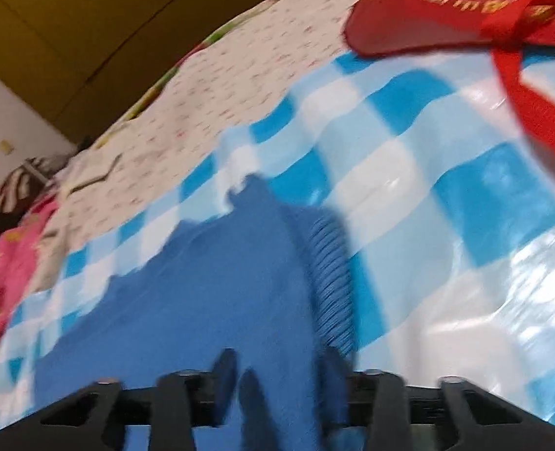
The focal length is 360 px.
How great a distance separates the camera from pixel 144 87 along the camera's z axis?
197.6 cm

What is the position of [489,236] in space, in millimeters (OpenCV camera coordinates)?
(98, 3, 149)

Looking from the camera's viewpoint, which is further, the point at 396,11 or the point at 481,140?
the point at 396,11

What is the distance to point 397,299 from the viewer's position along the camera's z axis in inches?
6.68

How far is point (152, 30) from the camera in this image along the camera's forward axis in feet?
5.769

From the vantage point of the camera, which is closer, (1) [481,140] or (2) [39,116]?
(1) [481,140]

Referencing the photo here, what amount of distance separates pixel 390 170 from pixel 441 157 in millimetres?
34

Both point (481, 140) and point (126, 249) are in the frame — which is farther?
point (126, 249)

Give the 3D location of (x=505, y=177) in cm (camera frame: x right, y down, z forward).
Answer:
(11.5, -2.7, 15.8)

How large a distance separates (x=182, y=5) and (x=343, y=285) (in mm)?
2036

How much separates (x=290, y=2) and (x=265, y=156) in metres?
0.600

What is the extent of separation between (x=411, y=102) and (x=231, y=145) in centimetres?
20.0

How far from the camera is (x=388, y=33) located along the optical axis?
0.919 ft

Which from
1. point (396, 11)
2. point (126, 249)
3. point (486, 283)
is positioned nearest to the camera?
point (486, 283)

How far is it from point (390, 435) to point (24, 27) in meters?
2.448

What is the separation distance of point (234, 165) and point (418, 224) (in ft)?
0.697

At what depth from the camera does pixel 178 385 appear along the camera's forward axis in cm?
8.4

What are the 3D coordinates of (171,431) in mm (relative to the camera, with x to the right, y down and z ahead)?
(-22, 41, 63)

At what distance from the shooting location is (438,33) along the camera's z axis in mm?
250

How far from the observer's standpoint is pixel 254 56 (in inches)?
23.29

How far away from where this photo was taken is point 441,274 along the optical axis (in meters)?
0.159

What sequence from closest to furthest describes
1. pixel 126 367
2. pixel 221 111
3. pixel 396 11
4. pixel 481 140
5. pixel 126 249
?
pixel 481 140, pixel 126 367, pixel 396 11, pixel 126 249, pixel 221 111

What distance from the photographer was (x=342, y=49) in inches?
15.53
